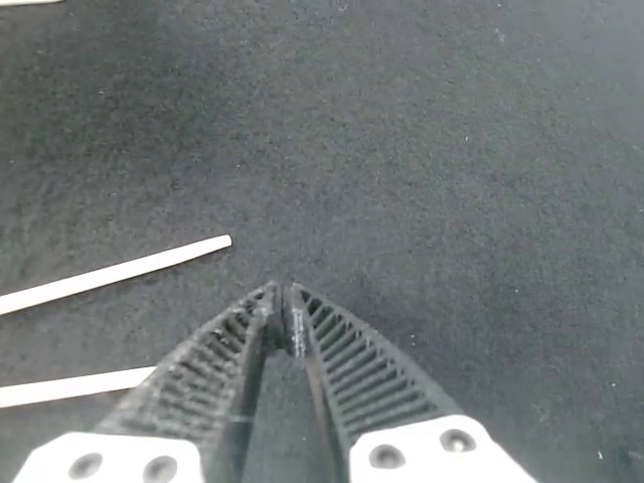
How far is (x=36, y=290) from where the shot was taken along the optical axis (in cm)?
16.1

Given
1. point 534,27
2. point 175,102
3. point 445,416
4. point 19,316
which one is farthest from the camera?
point 534,27

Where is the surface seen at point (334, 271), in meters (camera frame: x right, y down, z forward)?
(0.008, 0.014, 0.188)

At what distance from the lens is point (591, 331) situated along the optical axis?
0.659 ft

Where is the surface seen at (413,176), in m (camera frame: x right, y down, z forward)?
(0.046, -0.028, 0.215)

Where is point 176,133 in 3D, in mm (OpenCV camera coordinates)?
(-60, -45, 198)

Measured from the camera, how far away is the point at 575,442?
17.9 cm

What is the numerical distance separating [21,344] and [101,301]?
2.7cm

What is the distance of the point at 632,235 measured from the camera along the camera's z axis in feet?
0.748

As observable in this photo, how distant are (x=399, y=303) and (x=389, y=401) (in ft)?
0.332

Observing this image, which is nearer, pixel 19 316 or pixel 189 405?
pixel 189 405

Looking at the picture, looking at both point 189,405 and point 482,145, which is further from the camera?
point 482,145

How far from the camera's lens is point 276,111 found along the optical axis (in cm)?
21.4

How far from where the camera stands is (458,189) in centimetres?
21.7

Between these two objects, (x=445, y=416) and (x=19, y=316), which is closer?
(x=445, y=416)

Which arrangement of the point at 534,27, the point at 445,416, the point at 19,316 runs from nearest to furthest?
the point at 445,416
the point at 19,316
the point at 534,27

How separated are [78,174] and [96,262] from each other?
0.038 m

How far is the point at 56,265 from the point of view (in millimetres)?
166

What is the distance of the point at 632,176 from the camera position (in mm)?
245

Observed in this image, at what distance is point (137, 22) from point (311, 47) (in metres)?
0.084

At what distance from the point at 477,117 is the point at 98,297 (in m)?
0.197

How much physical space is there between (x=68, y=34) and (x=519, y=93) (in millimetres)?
229

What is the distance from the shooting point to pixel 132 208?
0.180 meters
